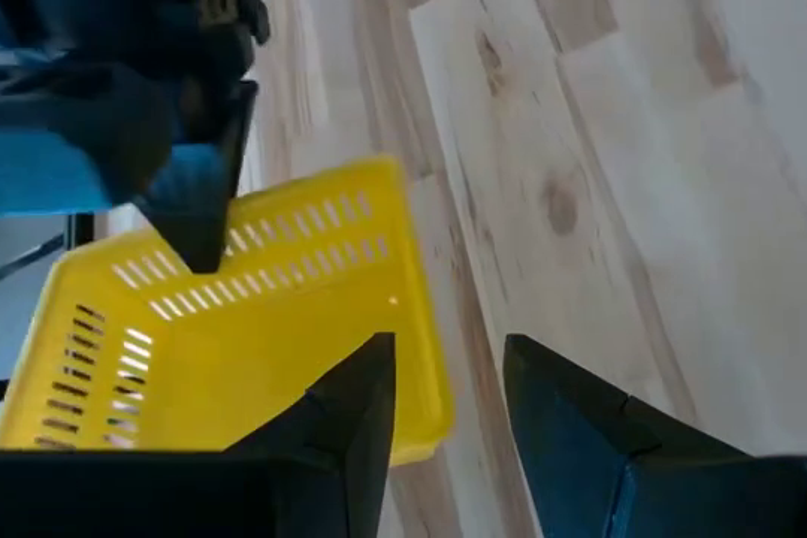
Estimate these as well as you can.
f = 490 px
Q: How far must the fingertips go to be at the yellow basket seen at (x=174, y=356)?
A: Around 18.9 cm to the yellow basket seen at (x=174, y=356).
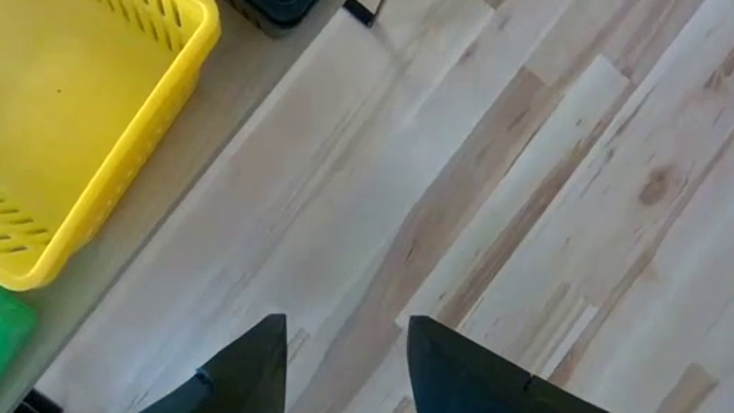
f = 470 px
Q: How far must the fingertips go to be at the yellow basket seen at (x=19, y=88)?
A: Around 20.1 cm to the yellow basket seen at (x=19, y=88).
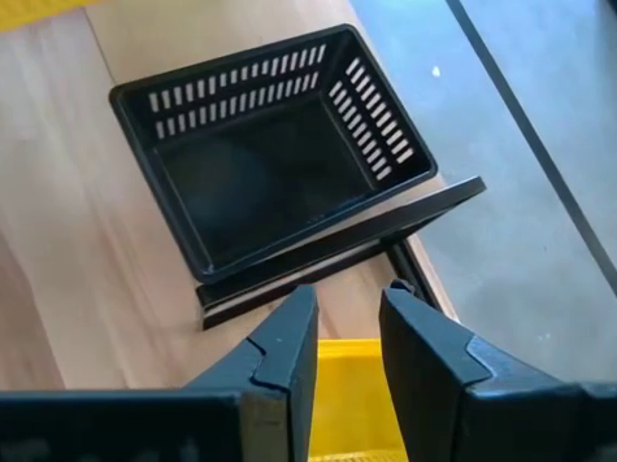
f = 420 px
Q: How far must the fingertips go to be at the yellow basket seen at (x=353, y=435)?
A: Around 32.8 cm to the yellow basket seen at (x=353, y=435).
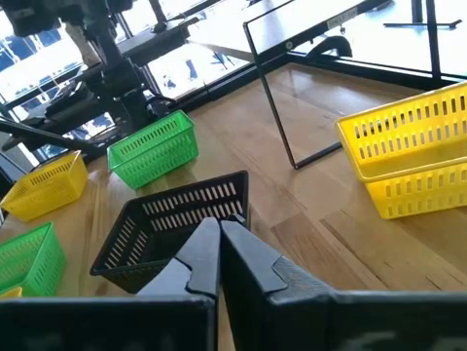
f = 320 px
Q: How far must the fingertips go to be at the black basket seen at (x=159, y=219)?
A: Around 28.1 cm to the black basket seen at (x=159, y=219).
